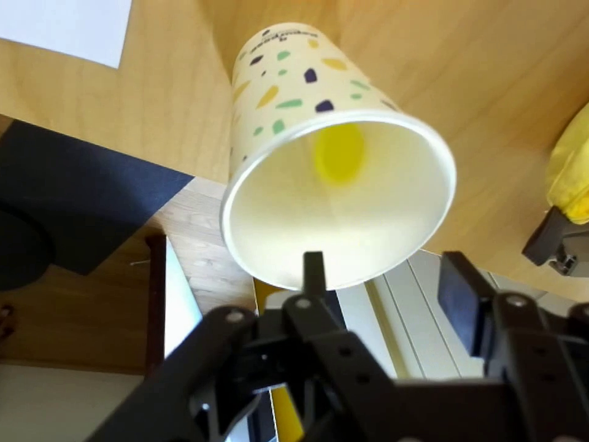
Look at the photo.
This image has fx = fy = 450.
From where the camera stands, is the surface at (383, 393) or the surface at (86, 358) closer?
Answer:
The surface at (383, 393)
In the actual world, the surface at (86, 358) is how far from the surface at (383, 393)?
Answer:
About 2.005 m
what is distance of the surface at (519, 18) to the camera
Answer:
About 0.245 m
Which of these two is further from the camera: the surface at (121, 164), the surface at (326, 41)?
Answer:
The surface at (121, 164)
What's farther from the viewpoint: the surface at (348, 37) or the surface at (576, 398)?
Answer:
The surface at (348, 37)
